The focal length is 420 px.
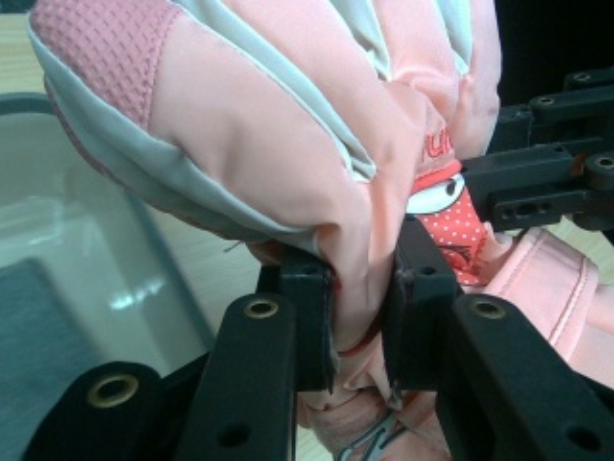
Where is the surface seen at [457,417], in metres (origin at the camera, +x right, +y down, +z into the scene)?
(0.026, 0.032, 0.070)

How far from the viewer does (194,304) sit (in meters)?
0.29

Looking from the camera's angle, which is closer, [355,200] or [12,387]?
[355,200]

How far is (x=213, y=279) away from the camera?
0.990 ft

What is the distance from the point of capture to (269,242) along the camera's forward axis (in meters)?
0.09

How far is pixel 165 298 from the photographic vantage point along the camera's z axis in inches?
11.11

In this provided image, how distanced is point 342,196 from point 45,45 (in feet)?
0.18

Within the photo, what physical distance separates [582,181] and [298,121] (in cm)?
7.1

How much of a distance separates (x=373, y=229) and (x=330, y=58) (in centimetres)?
3.4

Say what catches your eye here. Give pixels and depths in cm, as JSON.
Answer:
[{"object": "tub", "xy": [20, 239], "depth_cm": 26.6}, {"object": "glove", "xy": [269, 145], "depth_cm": 7.3}]

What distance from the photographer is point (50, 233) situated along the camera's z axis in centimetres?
27.4

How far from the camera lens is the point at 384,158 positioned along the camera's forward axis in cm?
8.2

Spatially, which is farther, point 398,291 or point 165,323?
point 165,323

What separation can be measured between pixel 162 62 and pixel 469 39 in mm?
67

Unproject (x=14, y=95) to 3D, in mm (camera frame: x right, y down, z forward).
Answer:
(-153, -71, 218)

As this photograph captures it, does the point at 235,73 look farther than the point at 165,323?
No

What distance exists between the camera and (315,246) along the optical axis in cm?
8.2

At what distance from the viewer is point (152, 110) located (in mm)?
68
